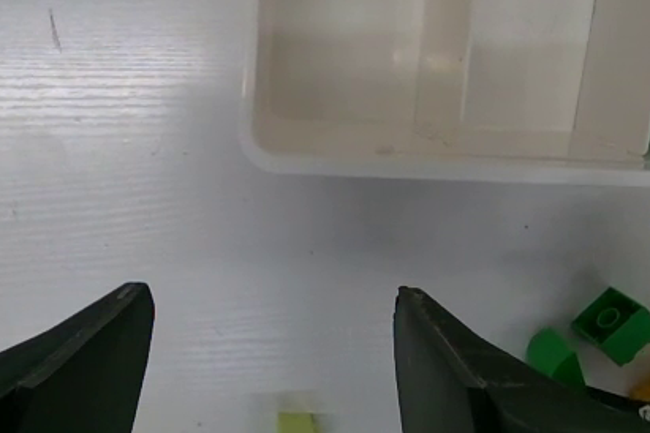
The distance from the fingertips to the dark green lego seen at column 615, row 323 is twenty-seven centimetres.
